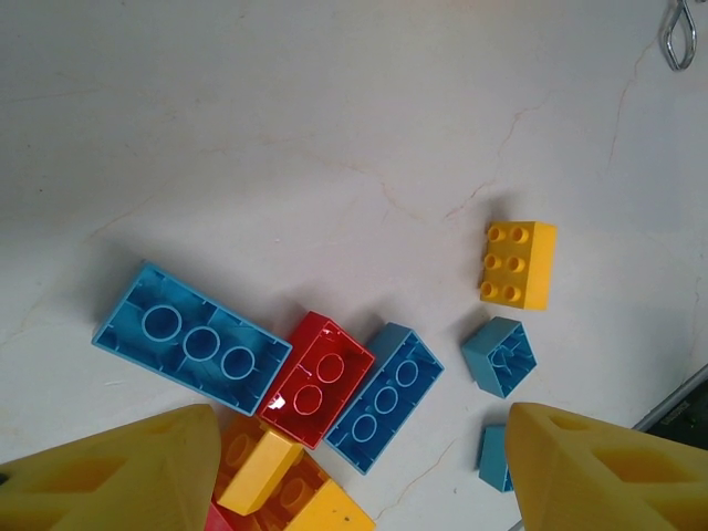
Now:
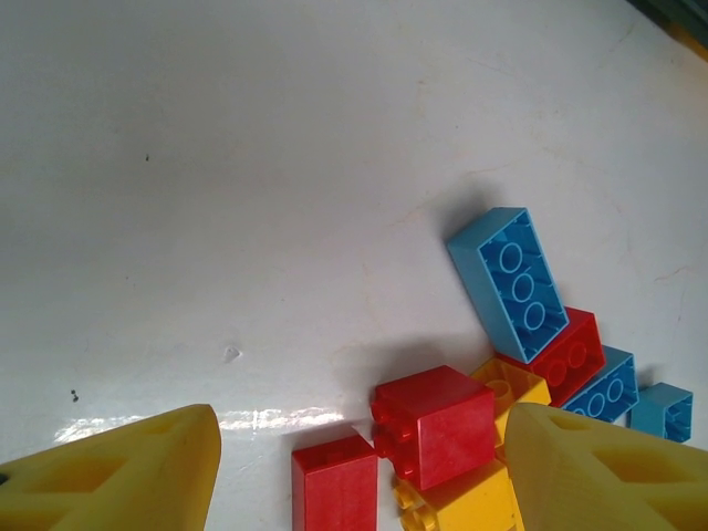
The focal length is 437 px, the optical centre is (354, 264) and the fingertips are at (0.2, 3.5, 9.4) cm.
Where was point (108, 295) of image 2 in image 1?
out of view
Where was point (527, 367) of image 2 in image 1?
[253, 419]
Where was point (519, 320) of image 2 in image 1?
[217, 375]
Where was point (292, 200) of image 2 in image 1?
out of view
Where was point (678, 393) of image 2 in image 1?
[508, 326]
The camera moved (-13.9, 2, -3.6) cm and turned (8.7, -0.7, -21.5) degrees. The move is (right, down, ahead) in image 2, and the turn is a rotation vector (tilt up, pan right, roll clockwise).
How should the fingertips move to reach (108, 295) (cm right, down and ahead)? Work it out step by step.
Same point in image 1: out of view, so can't triangulate
Estimated depth ≈ 13.7 cm
Right of the camera = (x − centre x) × depth / focal length = (108 − 354) × 13.7 / 437 = -7.7 cm
Down from the camera = (y − centre y) × depth / focal length = (295 − 264) × 13.7 / 437 = 1.0 cm
Offset = (right, down, depth) − fingertips = (-7.7, 1.0, 13.7) − (0.2, 3.5, 9.4) = (-7.9, -2.5, 4.3) cm
Between the fingers? no
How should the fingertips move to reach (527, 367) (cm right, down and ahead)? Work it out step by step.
Same point in image 1: (253, 419)
Lens distortion: small
Corrected for the turn = (253, 419) rotated by (-8.7, 0.7, 21.5) degrees = (187, 445)
Shift in x = 187 − 527 = -340 px
Pixels from centre = 187 − 354 = -167 px
Depth = (focal length × move right − pixels from centre × move ahead) / shift = (437 × (-13.9) − (-167) × (-3.6)) / (-340) = (-6074.3 − 601.2) / (-340) = -6675.5 / (-340) = 19.6 cm
Right of the camera = (x − centre x) × depth / focal length = (527 − 354) × 19.6 / 437 = 7.8 cm
Down from the camera = (y − centre y) × depth / focal length = (367 − 264) × 19.6 / 437 = 4.6 cm
Offset = (right, down, depth) − fingertips = (7.8, 4.6, 19.6) − (0.2, 3.5, 9.4) = (7.6, 1.1, 10.2) cm
Between the fingers? no
